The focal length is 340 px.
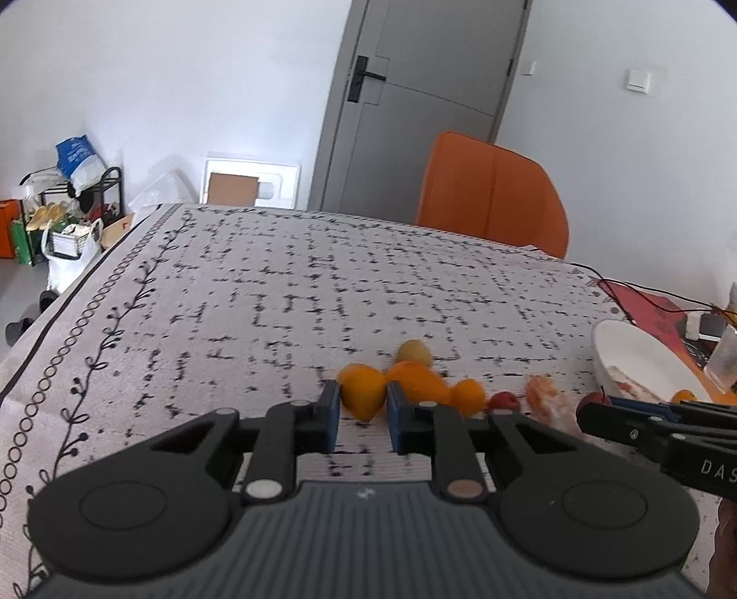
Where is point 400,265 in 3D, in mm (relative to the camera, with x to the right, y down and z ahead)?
(37, -45, 369)

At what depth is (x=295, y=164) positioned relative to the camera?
59.75 inches

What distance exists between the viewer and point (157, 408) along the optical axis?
0.529ft

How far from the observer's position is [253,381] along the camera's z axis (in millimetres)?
197

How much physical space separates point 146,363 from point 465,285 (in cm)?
31.9

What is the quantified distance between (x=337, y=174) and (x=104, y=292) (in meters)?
1.488

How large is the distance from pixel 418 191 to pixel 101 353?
1.692 meters

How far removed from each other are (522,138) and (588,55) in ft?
1.837

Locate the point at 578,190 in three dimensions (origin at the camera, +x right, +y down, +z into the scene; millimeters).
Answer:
(801, -438, 1057)

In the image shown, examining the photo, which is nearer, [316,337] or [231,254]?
[316,337]

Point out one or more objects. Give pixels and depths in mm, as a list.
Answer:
- small orange fruit (363, 395): 142 mm
- orange chair (491, 202): 793 mm

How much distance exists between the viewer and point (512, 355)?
282mm

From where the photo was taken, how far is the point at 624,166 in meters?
0.832

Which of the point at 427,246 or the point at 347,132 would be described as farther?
the point at 347,132

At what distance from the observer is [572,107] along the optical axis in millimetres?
1030

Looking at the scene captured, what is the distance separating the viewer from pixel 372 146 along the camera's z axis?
4.990ft

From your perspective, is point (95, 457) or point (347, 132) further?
point (347, 132)

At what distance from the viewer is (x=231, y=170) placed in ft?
4.732
